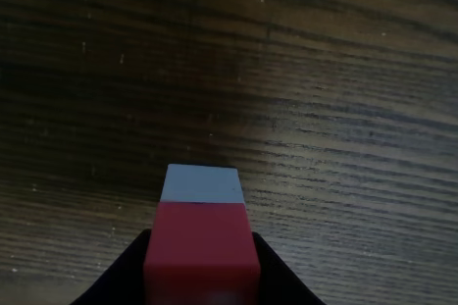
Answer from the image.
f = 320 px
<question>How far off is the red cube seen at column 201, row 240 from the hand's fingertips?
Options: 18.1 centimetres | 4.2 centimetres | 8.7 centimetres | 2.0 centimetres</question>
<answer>2.0 centimetres</answer>
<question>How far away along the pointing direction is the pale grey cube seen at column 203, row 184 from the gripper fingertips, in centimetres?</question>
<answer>1.6 centimetres</answer>
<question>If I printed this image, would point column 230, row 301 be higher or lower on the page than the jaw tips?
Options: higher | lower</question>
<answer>lower</answer>
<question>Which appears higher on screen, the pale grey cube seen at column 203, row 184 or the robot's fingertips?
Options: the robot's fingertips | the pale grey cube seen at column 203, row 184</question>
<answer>the pale grey cube seen at column 203, row 184</answer>
